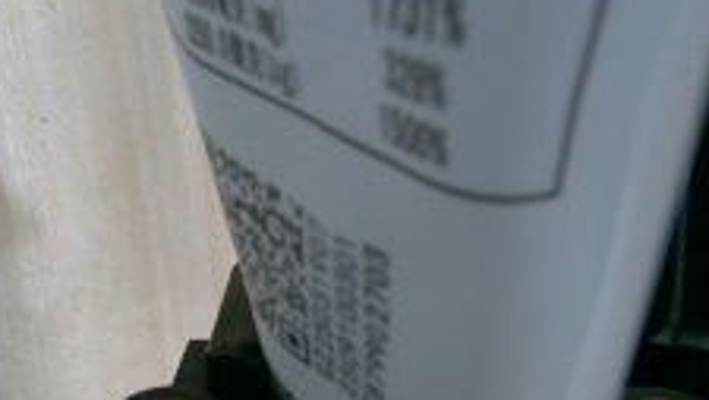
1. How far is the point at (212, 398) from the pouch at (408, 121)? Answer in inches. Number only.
1.7
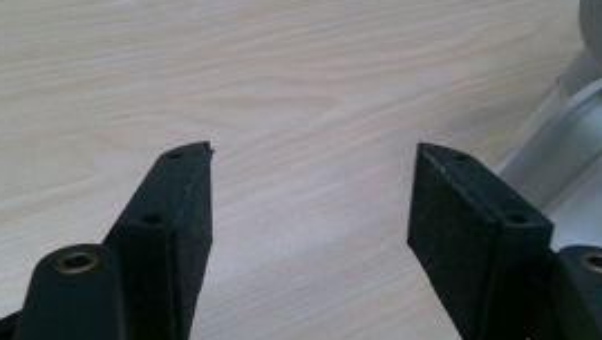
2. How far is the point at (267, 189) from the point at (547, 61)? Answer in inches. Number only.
9.0
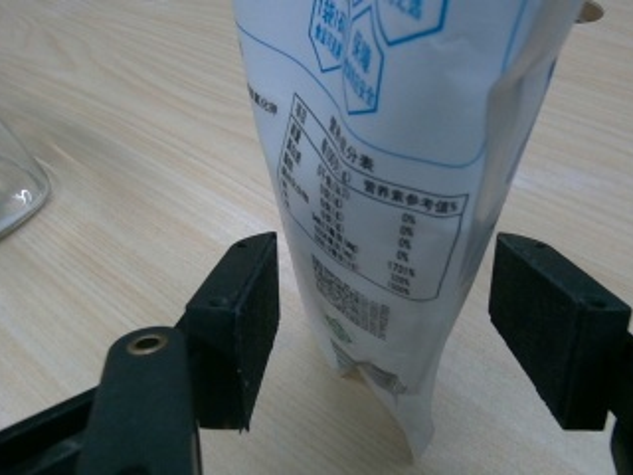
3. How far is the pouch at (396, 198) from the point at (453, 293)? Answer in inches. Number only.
0.7
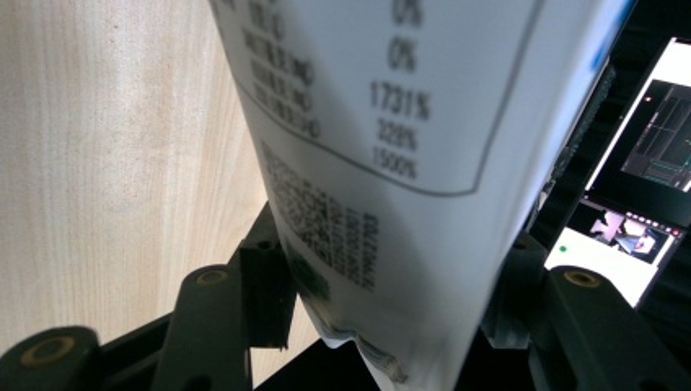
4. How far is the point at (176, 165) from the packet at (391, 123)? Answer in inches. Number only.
7.1
